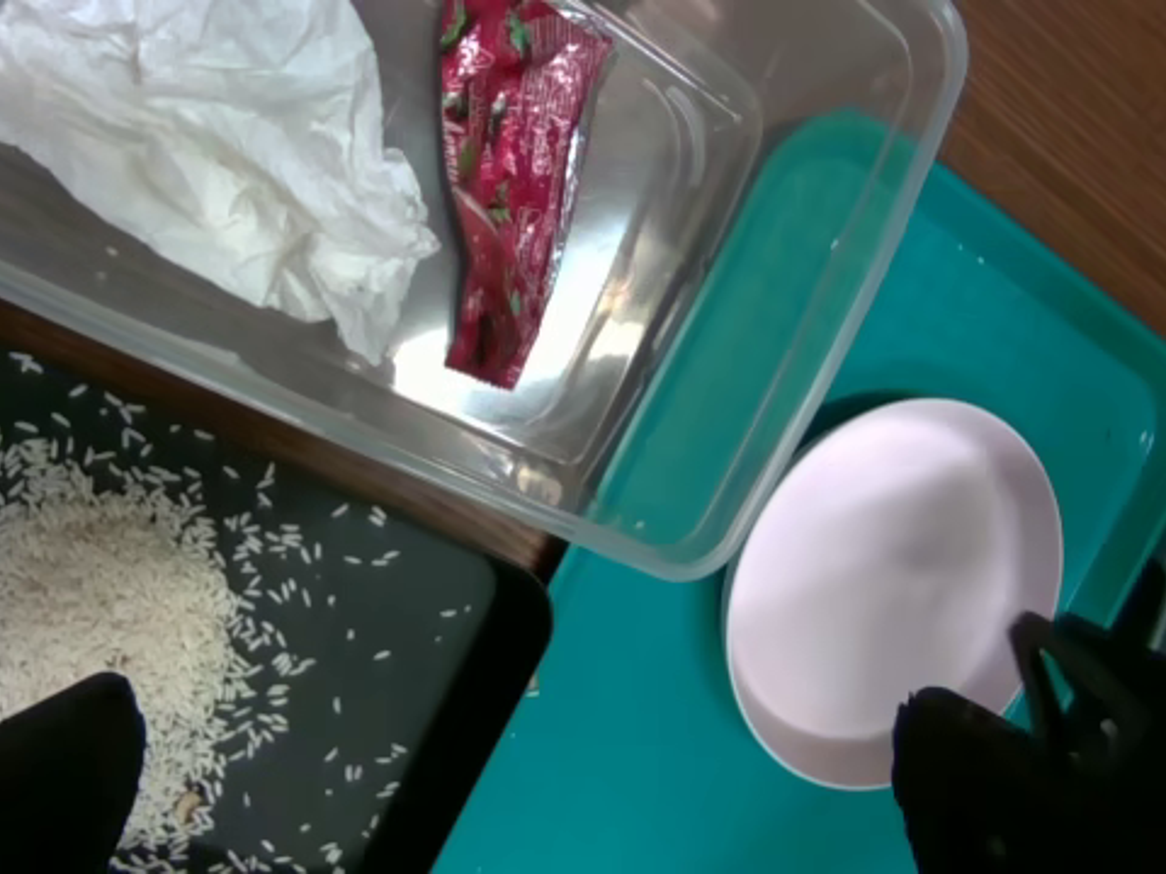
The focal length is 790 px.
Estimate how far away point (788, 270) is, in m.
0.329
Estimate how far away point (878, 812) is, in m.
0.406
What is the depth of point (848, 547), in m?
0.371
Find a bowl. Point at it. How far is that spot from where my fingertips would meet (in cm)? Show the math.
Where the fingertips would meet: at (514, 718), depth ≈ 9.5 cm
Bowl: at (904, 547), depth ≈ 38.0 cm
Ahead = object depth - fingertip depth = 38.0 - 9.5 = 28.5 cm
Right of the fingertips ≈ 18.6 cm
Down from the fingertips ≈ 1.9 cm
Straight-line distance = sqrt(ahead^2 + right^2 + down^2) = sqrt(28.5^2 + 18.6^2 + 1.9^2) = 34.1 cm
